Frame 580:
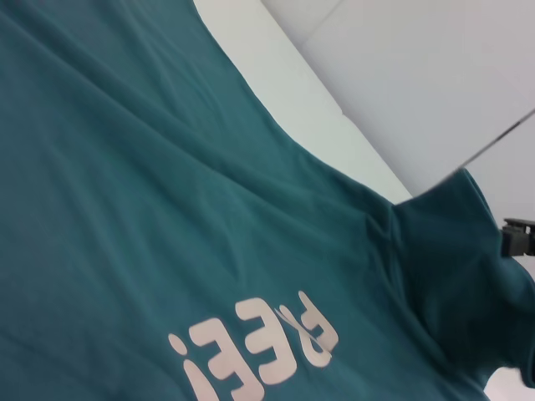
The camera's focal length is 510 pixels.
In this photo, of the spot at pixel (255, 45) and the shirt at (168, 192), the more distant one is the spot at pixel (255, 45).
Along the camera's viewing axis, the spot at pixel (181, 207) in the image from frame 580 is 34.4 cm out.
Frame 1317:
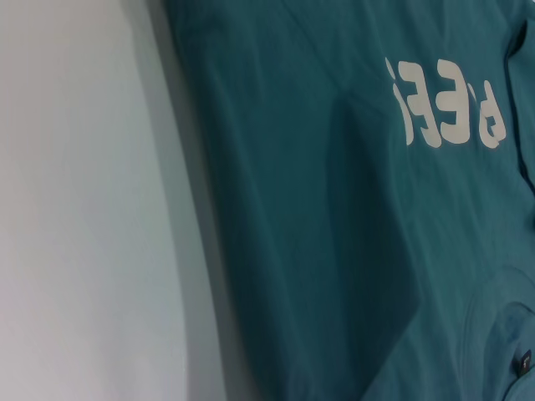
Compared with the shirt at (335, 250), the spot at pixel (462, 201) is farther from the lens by 9.7 cm.
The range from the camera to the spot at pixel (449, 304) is 27.6 cm.
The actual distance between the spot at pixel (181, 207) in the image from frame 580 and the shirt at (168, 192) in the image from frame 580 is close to 1.4 cm.
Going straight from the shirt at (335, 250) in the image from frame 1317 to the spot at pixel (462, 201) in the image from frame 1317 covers 13.6 cm.
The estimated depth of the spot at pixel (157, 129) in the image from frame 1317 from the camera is 17.4 cm.
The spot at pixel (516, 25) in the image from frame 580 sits 80.7 cm from the camera.
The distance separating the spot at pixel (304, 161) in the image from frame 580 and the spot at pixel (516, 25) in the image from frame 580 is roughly 47.8 cm.
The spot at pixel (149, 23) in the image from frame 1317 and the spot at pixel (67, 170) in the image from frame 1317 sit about 6.5 cm from each other.
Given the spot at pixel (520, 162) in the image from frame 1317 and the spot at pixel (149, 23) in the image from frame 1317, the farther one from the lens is the spot at pixel (520, 162) in the image from frame 1317.
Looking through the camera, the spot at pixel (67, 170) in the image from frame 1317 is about 14.9 cm away.
